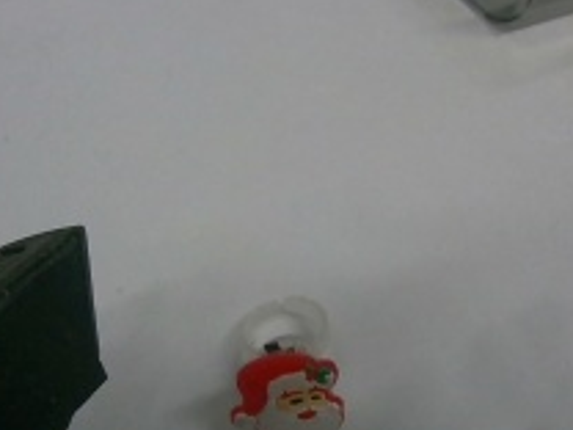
which of the spot at pixel x=320, y=155 and the spot at pixel x=114, y=390 does the camera see from farther away
Answer: spot at pixel x=320, y=155
Where along the depth axis is the spot at pixel x=494, y=409, counting from the camera in mm? Number only.
Answer: 137
Where along the depth axis is the spot at pixel x=241, y=221, counting from the camera in mm? Number only.
Answer: 165
